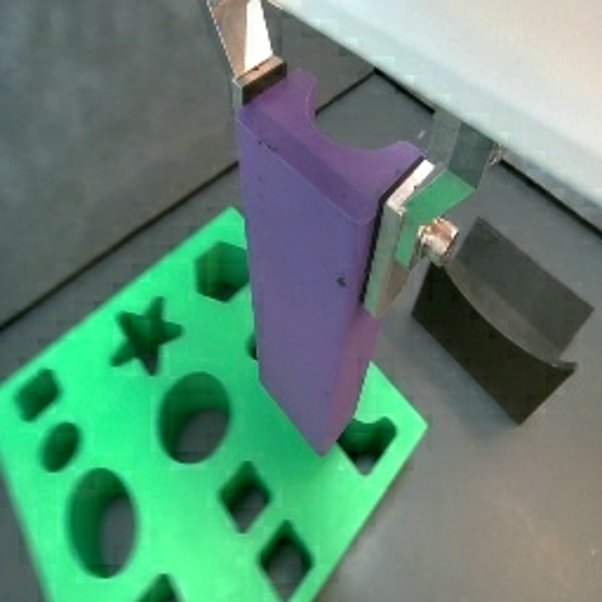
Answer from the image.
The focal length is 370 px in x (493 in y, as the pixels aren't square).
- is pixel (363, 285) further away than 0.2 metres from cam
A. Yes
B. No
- B
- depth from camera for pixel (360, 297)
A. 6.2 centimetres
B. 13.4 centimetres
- B
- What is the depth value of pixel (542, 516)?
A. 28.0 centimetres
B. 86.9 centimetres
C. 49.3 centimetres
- A
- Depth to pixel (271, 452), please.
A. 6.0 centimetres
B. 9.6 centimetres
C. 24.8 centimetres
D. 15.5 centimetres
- C
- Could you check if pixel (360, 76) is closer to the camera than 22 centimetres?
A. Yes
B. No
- B
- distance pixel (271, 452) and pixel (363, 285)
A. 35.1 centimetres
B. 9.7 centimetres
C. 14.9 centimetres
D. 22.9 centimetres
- C
